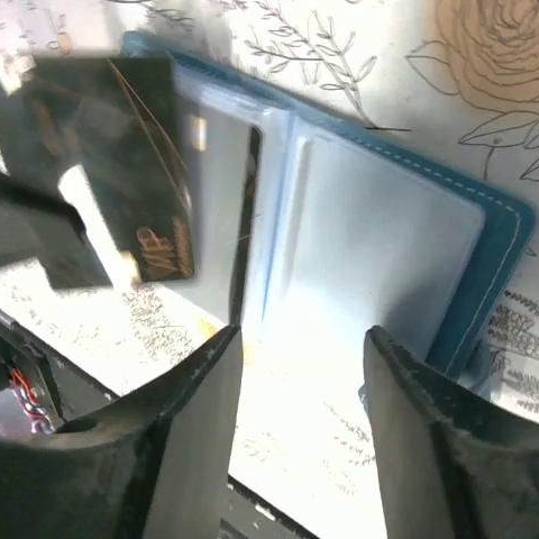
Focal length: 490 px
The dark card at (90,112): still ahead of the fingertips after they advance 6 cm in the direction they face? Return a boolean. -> False
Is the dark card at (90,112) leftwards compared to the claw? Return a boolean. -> True
